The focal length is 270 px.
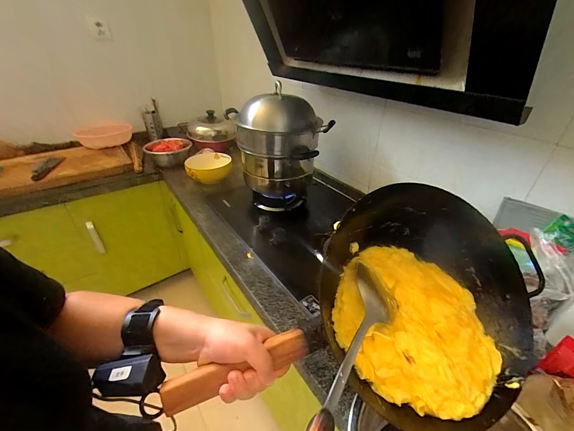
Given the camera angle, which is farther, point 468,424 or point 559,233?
point 559,233

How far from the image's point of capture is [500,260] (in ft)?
1.358

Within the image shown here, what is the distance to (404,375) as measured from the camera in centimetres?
35.7

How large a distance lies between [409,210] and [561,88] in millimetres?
394

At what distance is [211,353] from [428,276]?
0.354m

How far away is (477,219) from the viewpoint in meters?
0.418

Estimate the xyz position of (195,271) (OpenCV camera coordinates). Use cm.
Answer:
(-56.3, 34.5, 164.3)

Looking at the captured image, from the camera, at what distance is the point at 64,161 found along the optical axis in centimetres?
123.0

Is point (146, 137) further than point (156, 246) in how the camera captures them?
Yes

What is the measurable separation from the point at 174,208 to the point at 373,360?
1.332 m

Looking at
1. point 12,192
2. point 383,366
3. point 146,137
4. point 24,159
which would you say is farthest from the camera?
point 146,137

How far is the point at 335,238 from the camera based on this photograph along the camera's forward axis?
0.810 meters

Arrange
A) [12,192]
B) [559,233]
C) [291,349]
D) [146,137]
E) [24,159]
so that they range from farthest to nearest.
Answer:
1. [146,137]
2. [24,159]
3. [12,192]
4. [559,233]
5. [291,349]

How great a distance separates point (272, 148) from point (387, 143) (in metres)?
0.396

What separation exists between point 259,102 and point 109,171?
86.0 centimetres

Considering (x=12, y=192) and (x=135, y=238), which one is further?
(x=135, y=238)

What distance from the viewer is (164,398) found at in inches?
10.84

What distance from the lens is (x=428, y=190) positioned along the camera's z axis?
424 mm

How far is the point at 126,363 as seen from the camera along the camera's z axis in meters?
0.288

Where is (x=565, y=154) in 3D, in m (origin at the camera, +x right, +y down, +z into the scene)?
(0.585, -0.129, 0.563)

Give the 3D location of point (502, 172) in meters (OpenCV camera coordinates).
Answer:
(0.536, -0.108, 0.666)

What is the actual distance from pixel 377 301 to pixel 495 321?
200mm

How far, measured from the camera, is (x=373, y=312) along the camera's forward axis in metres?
0.355
